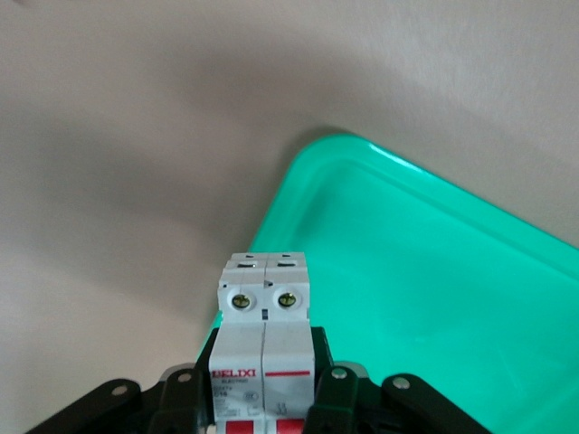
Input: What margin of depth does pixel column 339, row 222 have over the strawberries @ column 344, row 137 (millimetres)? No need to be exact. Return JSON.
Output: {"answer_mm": null}
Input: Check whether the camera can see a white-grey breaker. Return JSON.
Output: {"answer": true}
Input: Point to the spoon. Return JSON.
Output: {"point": null}
